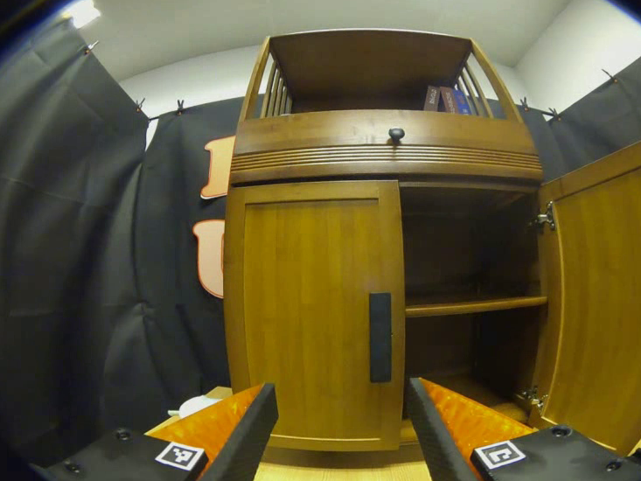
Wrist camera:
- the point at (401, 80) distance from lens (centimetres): 75
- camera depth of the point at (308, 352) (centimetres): 38
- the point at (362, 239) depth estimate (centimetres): 40
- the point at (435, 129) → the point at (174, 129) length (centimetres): 117
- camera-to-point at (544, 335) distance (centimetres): 34
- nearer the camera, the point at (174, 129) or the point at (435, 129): point at (435, 129)
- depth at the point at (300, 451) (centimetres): 43
